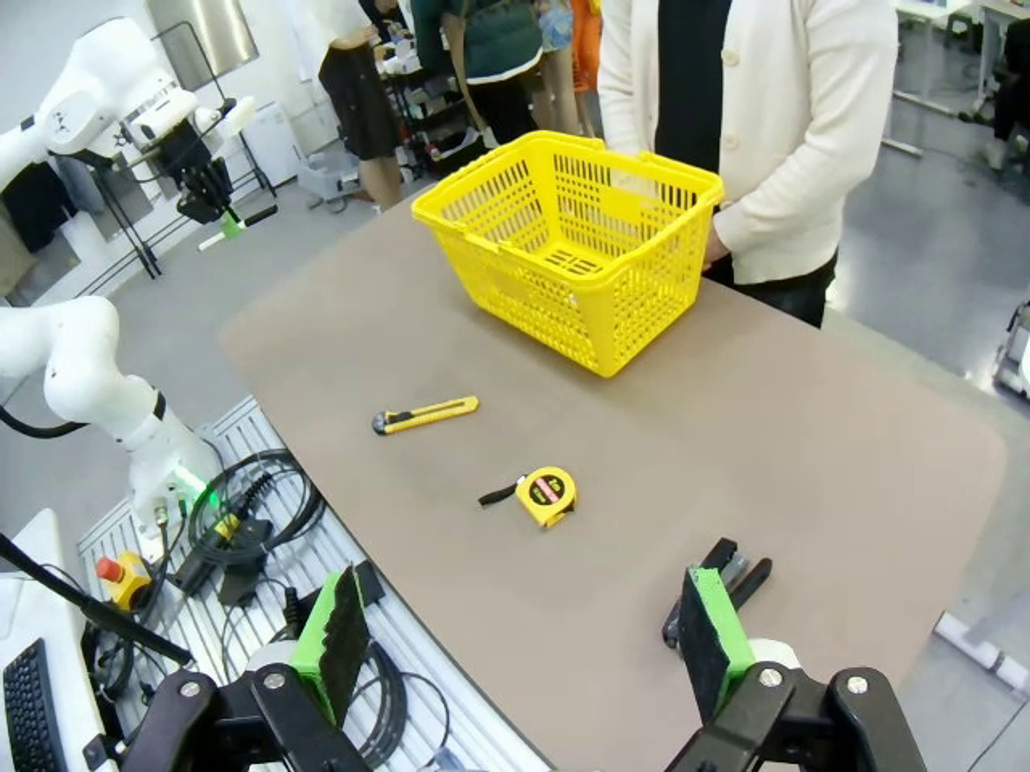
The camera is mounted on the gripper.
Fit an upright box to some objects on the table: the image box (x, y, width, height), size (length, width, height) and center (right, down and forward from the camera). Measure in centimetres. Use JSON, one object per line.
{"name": "yellow tape measure", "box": [480, 466, 96, 63], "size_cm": [10.0, 6.4, 2.4], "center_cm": [2.0, 11.6, 62.3]}

